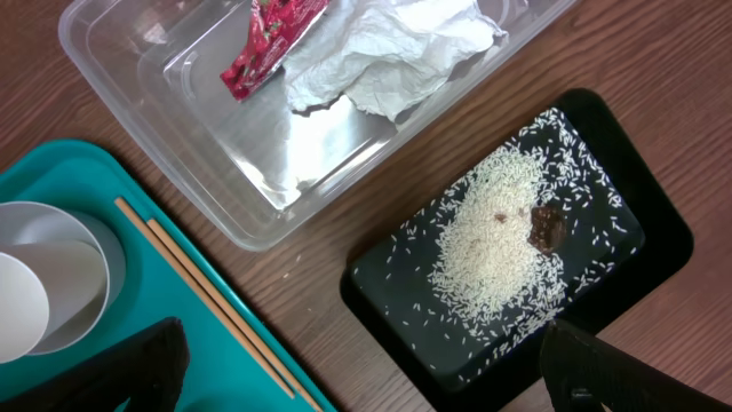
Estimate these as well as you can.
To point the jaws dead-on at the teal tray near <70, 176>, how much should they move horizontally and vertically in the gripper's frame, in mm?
Left: 256 millimeters / down: 40 millimeters.

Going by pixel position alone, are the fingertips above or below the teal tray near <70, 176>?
Below.

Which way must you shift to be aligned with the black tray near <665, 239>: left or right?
Right.

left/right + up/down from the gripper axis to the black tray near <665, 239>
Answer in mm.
Right: 282 millimeters / down: 102 millimeters.

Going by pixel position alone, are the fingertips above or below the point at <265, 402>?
Above.

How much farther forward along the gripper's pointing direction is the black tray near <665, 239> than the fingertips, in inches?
9.1 inches.

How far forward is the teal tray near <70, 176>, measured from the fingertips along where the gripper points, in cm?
22.6 centimeters.

